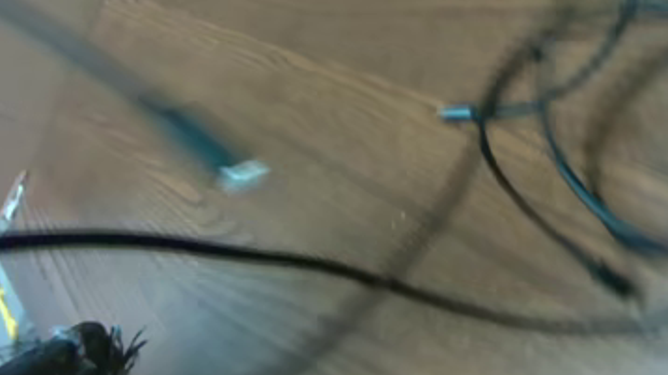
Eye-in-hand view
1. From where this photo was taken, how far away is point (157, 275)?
64.0 cm
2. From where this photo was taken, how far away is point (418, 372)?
38.7 cm
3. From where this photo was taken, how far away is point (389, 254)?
42.6 cm
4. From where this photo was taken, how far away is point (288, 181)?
52.3 cm
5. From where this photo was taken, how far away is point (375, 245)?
43.7 cm
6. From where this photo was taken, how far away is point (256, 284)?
52.4 cm
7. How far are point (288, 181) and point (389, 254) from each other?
13.4 cm
